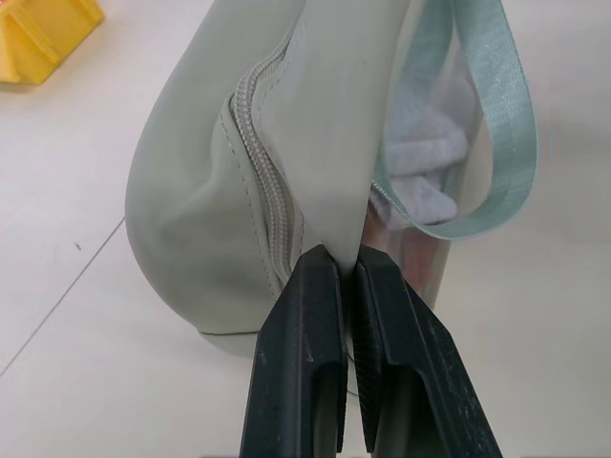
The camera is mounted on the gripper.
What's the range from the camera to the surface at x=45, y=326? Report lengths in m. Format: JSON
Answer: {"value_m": 0.261}
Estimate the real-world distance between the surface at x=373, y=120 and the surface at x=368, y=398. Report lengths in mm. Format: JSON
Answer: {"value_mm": 57}
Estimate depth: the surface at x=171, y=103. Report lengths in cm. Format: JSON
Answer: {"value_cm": 11.9}
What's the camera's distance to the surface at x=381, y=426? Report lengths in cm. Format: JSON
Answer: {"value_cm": 6.7}
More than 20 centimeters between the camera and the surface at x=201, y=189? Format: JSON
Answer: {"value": false}
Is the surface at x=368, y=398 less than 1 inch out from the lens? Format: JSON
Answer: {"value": false}
